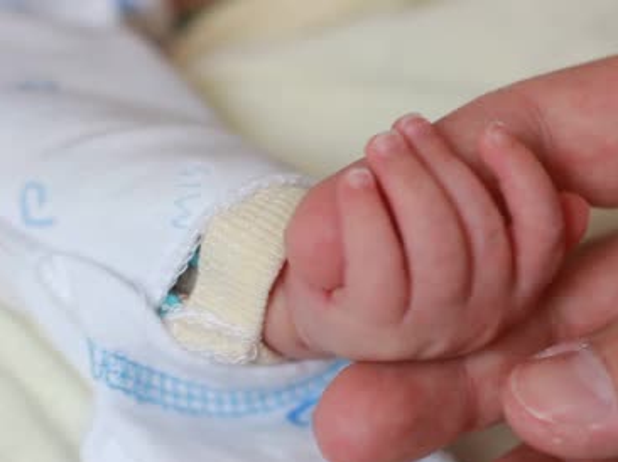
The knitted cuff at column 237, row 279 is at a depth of 286 millimetres.
